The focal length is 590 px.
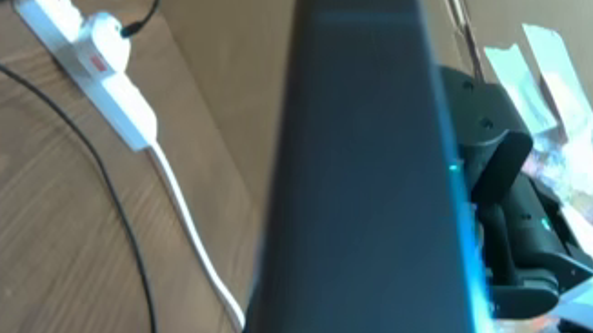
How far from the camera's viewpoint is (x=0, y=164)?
45.1 cm

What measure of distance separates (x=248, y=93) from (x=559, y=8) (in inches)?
20.62

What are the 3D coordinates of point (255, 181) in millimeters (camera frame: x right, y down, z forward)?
(-72, 26, 1057)

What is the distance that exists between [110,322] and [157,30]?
20.37 inches

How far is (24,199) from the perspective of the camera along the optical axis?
46.3 cm

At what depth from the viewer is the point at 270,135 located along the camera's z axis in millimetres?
1021

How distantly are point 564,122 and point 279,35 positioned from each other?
0.51 meters

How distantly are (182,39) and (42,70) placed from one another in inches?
16.90

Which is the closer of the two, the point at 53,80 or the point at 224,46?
the point at 53,80

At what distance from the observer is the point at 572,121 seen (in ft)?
3.31

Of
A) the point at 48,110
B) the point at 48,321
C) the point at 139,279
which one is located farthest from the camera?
the point at 139,279

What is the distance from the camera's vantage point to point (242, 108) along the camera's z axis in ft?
3.29

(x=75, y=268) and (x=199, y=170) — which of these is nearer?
(x=75, y=268)

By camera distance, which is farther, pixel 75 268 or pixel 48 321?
pixel 75 268

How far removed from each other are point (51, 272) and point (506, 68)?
785mm

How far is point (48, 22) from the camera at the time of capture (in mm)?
555

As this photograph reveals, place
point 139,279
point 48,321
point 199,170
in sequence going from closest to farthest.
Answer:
point 48,321
point 139,279
point 199,170

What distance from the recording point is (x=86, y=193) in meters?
0.55

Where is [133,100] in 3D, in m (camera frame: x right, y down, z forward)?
(-0.179, -0.072, 0.659)

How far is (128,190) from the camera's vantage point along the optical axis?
0.63 metres

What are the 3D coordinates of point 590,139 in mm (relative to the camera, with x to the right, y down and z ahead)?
(516, -48, 1020)

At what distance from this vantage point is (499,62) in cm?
97.3

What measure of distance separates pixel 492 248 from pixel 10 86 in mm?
405
